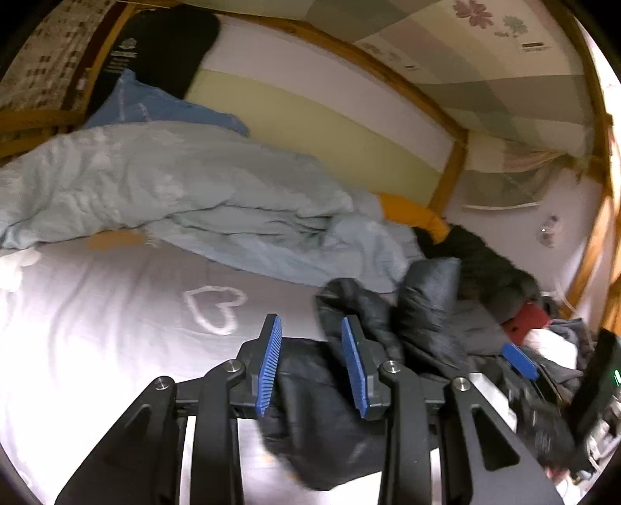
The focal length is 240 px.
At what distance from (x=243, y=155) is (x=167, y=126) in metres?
0.265

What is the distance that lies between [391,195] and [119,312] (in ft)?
3.948

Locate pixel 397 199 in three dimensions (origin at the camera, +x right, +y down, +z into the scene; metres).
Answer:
(0.452, -0.303, 1.128)

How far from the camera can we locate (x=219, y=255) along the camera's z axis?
0.518m

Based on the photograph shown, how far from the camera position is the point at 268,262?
558 mm

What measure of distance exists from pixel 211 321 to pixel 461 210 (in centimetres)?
135.9

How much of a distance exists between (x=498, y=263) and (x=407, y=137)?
0.806 meters

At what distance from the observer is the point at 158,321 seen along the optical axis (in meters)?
0.289

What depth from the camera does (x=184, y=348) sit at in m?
0.276

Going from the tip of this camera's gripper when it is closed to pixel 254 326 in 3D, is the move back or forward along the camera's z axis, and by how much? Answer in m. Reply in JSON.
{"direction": "forward", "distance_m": 0.252}

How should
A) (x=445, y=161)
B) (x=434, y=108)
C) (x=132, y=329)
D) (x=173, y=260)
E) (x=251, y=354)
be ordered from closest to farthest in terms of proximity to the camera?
1. (x=251, y=354)
2. (x=132, y=329)
3. (x=173, y=260)
4. (x=434, y=108)
5. (x=445, y=161)

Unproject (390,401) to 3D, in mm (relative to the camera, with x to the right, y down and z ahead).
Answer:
(27, 47, 65)

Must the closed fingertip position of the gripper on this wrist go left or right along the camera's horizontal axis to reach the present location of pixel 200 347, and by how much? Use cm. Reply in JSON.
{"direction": "left", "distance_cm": 15.1}

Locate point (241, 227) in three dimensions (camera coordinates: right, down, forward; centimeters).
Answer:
(-17.4, -8.4, 60.4)

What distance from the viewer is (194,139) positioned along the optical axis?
565 millimetres

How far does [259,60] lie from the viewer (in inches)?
29.63

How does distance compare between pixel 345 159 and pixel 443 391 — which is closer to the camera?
pixel 443 391

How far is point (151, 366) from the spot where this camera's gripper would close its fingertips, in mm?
234

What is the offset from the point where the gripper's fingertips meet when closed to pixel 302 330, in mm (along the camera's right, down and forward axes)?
(-10, 96, 292)

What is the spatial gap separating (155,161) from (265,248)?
37.4 centimetres

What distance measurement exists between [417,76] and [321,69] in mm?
430

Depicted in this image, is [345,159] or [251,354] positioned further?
[345,159]

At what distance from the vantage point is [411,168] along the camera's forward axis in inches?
46.81

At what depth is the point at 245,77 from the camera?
780 millimetres

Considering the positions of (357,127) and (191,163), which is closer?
(191,163)

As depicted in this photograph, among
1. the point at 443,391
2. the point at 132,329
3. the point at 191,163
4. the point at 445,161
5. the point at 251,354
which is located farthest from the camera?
the point at 445,161

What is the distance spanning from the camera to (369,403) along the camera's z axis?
65mm
